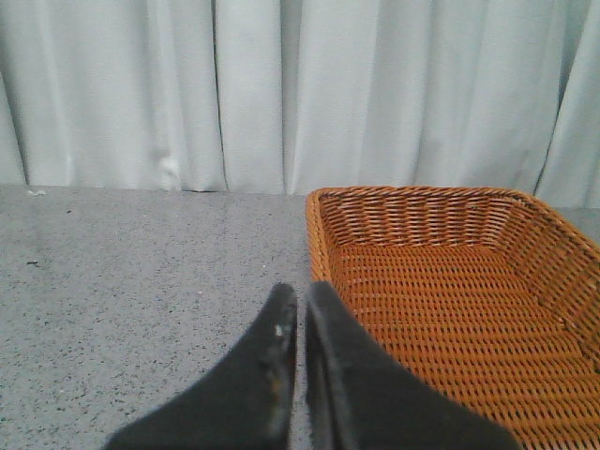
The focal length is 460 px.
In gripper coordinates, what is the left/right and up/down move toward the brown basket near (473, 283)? right: 16.3 cm / down: 14.4 cm
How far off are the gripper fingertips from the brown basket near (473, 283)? 35.1 cm
